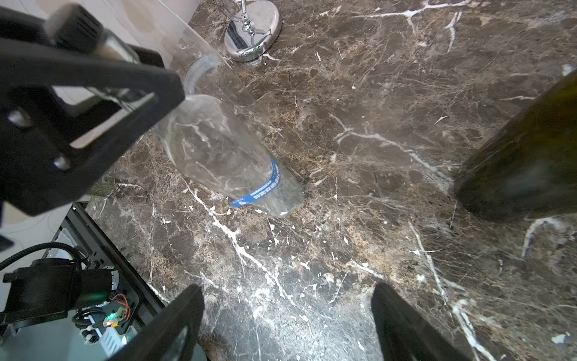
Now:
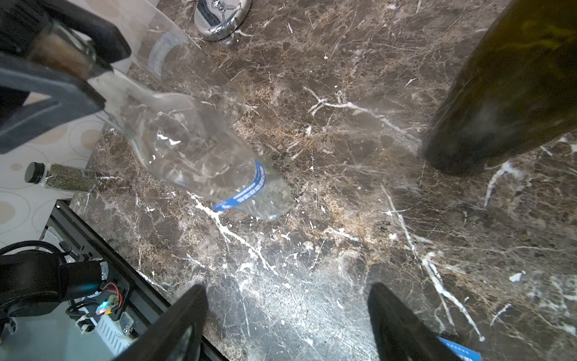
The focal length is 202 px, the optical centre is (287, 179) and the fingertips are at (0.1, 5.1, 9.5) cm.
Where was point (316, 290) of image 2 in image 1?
[336, 326]
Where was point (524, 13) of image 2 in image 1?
out of view
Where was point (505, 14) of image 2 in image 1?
[570, 81]
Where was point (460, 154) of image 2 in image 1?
[499, 201]
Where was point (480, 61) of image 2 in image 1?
[539, 118]
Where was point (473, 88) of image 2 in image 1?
[527, 142]
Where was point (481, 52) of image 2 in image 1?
[541, 110]
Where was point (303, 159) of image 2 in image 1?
[327, 187]
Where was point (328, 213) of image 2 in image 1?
[351, 245]
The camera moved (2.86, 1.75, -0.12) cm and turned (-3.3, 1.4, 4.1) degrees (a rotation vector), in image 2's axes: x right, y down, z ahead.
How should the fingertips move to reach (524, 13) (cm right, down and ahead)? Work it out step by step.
Same point in image 1: out of view, so can't triangulate
Depth by eye ≈ 10.3 cm
Right of the camera ≈ 12.1 cm
Down from the camera ≈ -7.9 cm
From the fingertips = (right, down, depth) − fingertips = (12.1, -7.9, 10.3) − (0.1, 5.1, 9.5) = (12.0, -13.0, 0.8) cm
Between the fingers? no
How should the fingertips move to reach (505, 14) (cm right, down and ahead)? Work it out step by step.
Same point in image 1: (570, 81)
Lens distortion: small
Without the rotation = (570, 81) rotated by (3.3, -1.4, -4.1) degrees = (557, 50)
Parallax in x = 557 − 505 = 52 px
Pixels from centre = 557 − 287 = 270 px
Depth = (focal length × move right − pixels from centre × move ahead) / parallax = (202 × 2.86 − 270 × (-0.12)) / 52 = (577.72 − (-32.4)) / 52 = 610.12 / 52 = 11.7 cm
Right of the camera ≈ 12.7 cm
Down from the camera ≈ -8.9 cm
From the fingertips = (right, down, depth) − fingertips = (12.7, -8.9, 11.7) − (0.1, 5.1, 9.5) = (12.6, -14.0, 2.2) cm
Between the fingers? no
